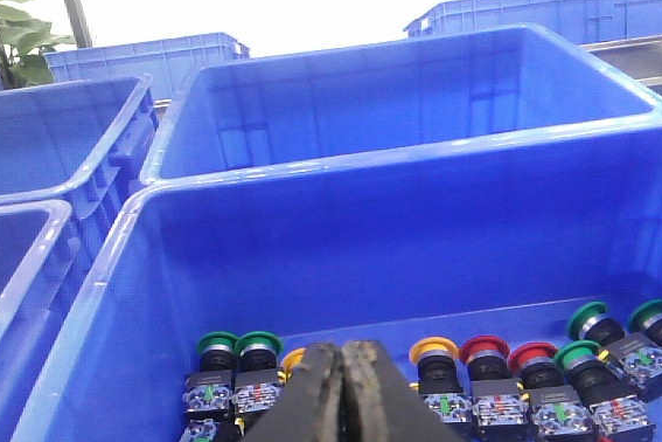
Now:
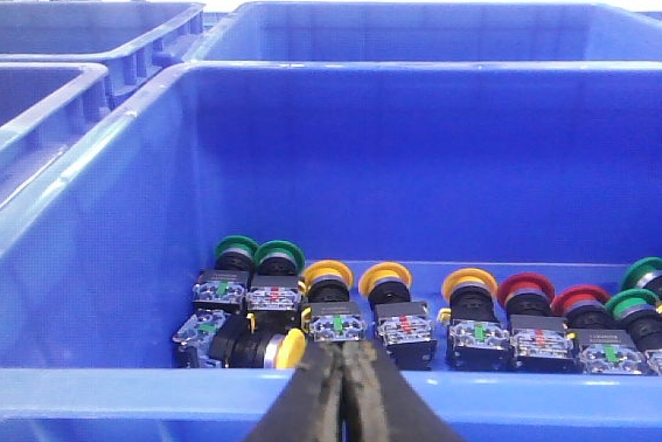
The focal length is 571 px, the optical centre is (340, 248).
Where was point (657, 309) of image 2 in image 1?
[600, 356]
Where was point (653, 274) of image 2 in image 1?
[595, 318]
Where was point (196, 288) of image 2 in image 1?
[185, 397]
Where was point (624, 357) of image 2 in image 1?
[572, 414]
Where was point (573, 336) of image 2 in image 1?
[527, 396]
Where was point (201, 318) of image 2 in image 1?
[194, 430]
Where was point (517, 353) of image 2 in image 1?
[480, 423]
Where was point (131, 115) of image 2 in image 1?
[103, 285]
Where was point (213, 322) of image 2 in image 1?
[205, 433]
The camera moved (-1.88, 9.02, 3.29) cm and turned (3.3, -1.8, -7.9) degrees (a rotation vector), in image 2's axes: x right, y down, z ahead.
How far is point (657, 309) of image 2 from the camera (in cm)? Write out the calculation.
Match in image 1: (600, 356)
Lens distortion: small
With the camera's turn undone = (600, 356) rotated by (-3.3, 1.8, 7.9) degrees = (606, 429)
Shift in y = 429 - 309 = 120 px
Pixels from centre = 429 - 248 = 181 px
Depth = (focal length * move down - pixels from centre * move ahead) / shift = (571 * 9.02 - 181 * 3.29) / 120 = (5150.42 - 595.49) / 120 = 4554.93 / 120 = 38.0 cm
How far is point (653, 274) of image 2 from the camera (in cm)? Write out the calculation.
Match in image 1: (595, 318)
Lens distortion: small
With the camera's turn undone = (595, 318) rotated by (-3.3, 1.8, 7.9) degrees = (605, 389)
Shift in y = 389 - 274 = 115 px
Pixels from centre = 389 - 248 = 141 px
Depth = (focal length * move down - pixels from centre * move ahead) / shift = (571 * 9.02 - 141 * 3.29) / 115 = (5150.42 - 463.89) / 115 = 4686.53 / 115 = 40.8 cm
